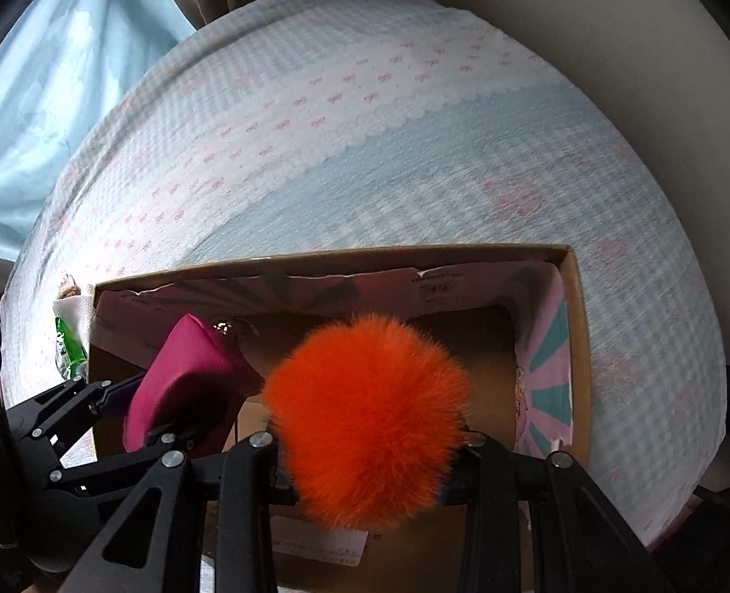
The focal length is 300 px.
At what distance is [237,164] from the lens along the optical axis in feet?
0.900

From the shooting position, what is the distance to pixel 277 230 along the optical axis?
247 mm

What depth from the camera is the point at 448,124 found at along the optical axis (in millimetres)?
238

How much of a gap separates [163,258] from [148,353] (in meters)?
0.117

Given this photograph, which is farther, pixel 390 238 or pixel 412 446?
pixel 390 238

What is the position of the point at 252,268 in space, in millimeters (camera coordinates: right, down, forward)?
(-52, -13, 130)

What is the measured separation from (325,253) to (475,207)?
151 millimetres

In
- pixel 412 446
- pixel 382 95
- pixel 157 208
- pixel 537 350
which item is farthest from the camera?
pixel 157 208

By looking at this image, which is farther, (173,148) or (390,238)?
(173,148)

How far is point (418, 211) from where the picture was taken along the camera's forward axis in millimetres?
225

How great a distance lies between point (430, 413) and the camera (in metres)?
0.080

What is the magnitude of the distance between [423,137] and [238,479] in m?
0.274

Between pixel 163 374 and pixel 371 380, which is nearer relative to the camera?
pixel 371 380

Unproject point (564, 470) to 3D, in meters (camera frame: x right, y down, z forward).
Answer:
(0.056, 0.048, 0.059)

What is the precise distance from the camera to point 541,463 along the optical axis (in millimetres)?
68

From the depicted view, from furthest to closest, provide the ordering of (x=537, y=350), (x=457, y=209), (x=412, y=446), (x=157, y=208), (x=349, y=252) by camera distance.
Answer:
(x=157, y=208) > (x=457, y=209) > (x=537, y=350) > (x=349, y=252) > (x=412, y=446)

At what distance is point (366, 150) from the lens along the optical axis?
0.809 feet

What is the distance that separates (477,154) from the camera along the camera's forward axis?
227 millimetres

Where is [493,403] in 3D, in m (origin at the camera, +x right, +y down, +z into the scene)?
(0.085, 0.070, 0.176)

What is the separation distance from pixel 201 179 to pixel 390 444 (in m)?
0.332

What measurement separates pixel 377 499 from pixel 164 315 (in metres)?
0.215

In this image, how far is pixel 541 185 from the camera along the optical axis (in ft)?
0.692

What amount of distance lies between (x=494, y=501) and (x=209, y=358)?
13.0 centimetres
